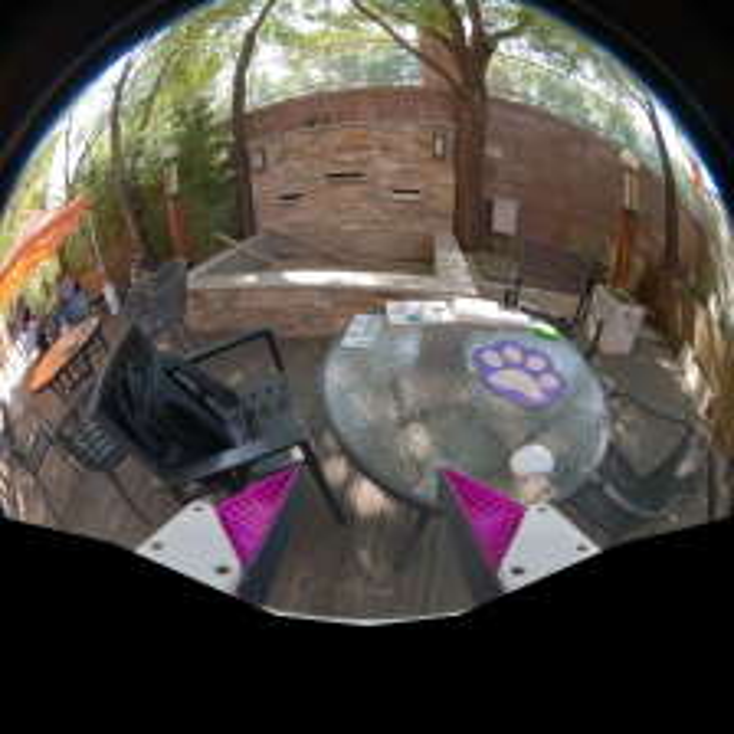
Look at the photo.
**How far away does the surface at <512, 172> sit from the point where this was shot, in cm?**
255.0 cm.

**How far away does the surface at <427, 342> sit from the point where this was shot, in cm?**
78.3 cm.

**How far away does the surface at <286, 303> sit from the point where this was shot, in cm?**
197.8 cm.

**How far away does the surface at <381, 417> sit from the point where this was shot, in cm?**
58.2 cm.

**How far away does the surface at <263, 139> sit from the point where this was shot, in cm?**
256.6 cm.

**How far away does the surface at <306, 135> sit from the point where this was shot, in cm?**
253.0 cm.

